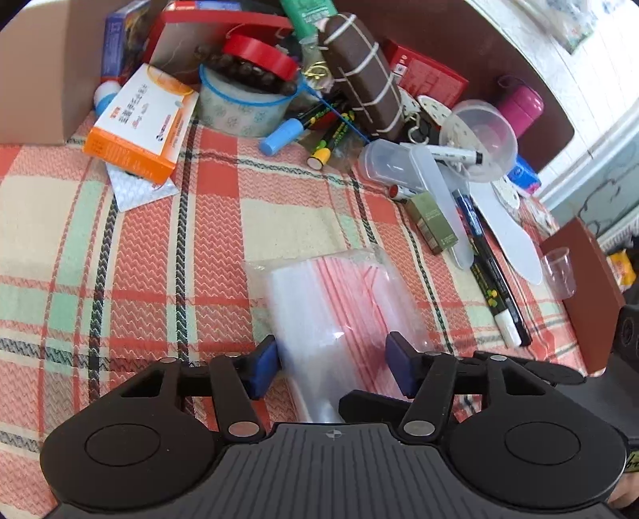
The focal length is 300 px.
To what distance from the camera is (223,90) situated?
203 mm

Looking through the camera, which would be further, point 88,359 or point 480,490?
point 88,359

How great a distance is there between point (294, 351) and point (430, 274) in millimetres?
174

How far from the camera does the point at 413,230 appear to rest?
288 mm

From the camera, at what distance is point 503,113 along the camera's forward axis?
422 mm

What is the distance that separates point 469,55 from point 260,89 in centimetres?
38.2

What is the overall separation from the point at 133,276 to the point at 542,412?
19.0cm

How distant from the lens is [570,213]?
851 mm

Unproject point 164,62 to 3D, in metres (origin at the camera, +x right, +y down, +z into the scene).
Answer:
(-0.147, -0.185, 0.184)

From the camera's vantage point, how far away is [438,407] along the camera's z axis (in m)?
0.067

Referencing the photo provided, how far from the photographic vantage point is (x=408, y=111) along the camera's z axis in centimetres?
33.4

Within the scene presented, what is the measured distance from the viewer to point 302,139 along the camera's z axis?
0.890 feet

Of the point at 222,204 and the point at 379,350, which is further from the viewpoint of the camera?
the point at 222,204

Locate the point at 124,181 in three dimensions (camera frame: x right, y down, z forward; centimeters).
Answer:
(-13.8, -6.0, 15.7)

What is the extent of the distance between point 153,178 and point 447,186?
27.5 cm

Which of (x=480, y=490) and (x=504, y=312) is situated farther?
(x=504, y=312)

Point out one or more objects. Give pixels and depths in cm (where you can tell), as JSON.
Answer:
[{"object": "plaid-clothed bench", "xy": [120, 248], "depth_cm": 14.6}, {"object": "clear plastic cup", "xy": [481, 140]}, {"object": "orange-and-white medicine box", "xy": [140, 124], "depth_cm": 15.3}]

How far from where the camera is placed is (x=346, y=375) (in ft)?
0.443
